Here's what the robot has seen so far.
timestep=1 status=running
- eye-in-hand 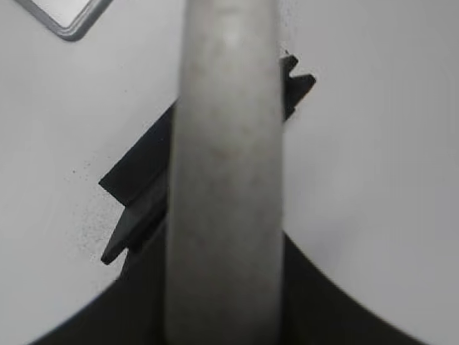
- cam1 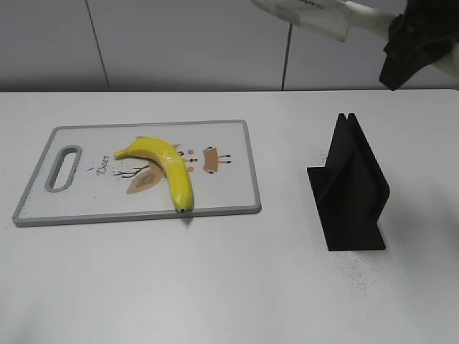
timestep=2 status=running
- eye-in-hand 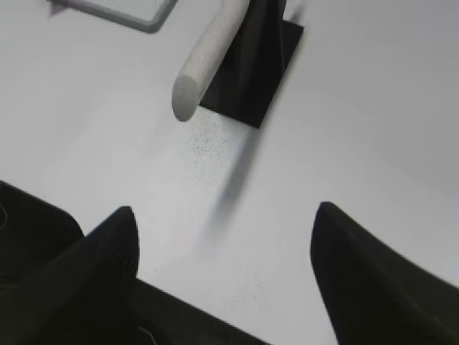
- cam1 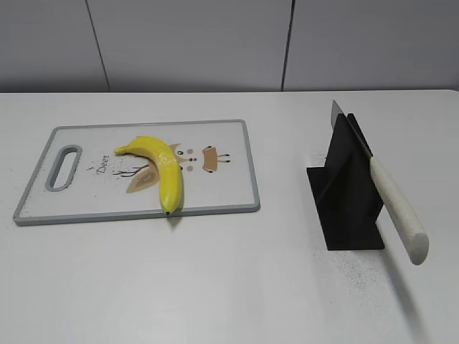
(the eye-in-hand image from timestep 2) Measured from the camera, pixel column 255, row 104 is 39.1 cm away.
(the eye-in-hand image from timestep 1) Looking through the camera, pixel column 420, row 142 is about 36.1 cm away.
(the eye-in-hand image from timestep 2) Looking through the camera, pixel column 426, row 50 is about 43.5 cm away.
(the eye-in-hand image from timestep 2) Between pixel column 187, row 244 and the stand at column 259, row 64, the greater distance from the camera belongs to the stand at column 259, row 64.
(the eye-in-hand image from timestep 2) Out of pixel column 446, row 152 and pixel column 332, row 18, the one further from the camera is pixel column 332, row 18.
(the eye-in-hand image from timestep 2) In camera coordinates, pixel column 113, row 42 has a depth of 42.9 cm.
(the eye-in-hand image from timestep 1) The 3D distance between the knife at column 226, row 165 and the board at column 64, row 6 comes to 29.4 cm.
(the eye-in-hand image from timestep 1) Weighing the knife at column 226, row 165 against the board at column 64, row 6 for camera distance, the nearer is the knife.
